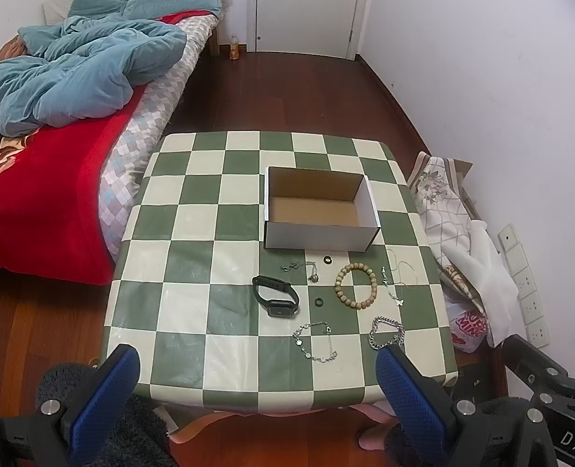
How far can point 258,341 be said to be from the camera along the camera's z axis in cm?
38.2

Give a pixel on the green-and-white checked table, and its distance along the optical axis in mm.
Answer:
(207,319), 391 mm

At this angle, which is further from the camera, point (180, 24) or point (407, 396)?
point (180, 24)

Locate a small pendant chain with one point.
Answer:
(315, 276)

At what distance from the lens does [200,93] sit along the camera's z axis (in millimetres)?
1603

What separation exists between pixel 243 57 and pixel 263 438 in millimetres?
2458

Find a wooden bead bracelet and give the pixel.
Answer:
[356, 285]

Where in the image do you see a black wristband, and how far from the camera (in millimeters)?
(275,295), 426 millimeters

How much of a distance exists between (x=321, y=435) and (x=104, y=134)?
0.975m

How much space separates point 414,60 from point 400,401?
1807 mm

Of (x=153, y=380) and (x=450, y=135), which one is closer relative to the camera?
(x=153, y=380)

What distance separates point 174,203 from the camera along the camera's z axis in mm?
508

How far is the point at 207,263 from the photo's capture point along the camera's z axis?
44.3 centimetres

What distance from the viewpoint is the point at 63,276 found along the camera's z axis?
61.0 centimetres

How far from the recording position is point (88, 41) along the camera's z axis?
0.775m

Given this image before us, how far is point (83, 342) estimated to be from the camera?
698 millimetres

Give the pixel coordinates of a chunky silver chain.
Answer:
(386, 339)

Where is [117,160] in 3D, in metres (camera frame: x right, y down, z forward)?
(-0.366, -0.170, 0.539)

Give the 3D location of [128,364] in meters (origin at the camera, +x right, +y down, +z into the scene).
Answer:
(-0.059, 0.048, 0.086)

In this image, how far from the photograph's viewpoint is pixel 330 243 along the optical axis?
18.25 inches

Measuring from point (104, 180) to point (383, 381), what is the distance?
0.601 metres

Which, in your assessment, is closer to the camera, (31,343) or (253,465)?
(253,465)

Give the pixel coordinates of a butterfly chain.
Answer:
[392,291]
